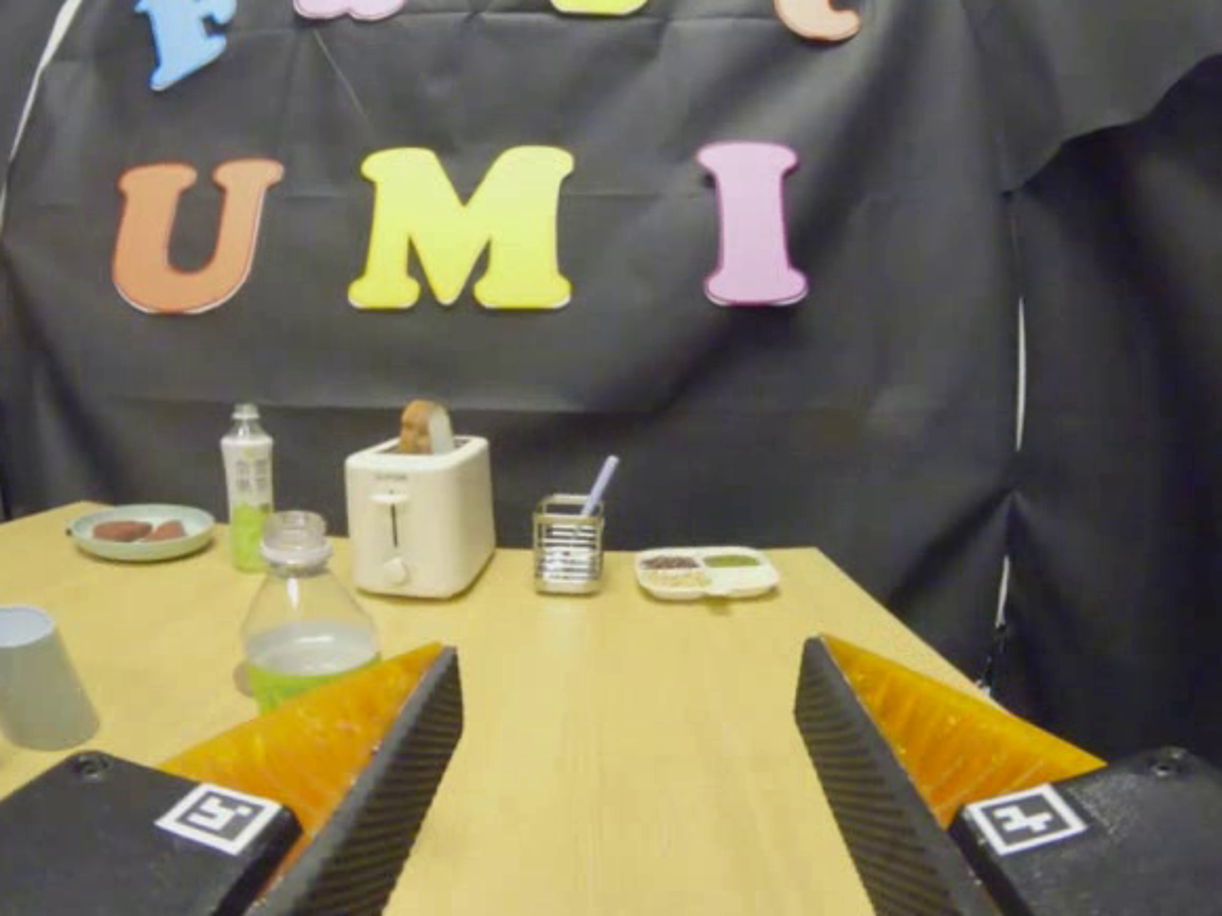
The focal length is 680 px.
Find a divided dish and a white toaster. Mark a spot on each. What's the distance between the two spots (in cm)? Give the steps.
Divided dish: at (705, 573), depth ≈ 74.3 cm
White toaster: at (418, 513), depth ≈ 68.0 cm
Offset across the image ≈ 32.1 cm
Depth offset = 74.3 - 68.0 = 6.3 cm
Straight-line distance = √(offset across the image² + depth offset²) = √(32.1² + 6.3²) = 32.7 cm
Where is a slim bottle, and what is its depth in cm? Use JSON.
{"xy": [247, 488], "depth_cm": 69.3}
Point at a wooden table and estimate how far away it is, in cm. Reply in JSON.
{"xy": [621, 811], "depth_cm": 31.7}
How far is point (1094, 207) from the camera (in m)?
0.770
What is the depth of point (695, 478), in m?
0.999
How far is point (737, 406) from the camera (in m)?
1.005
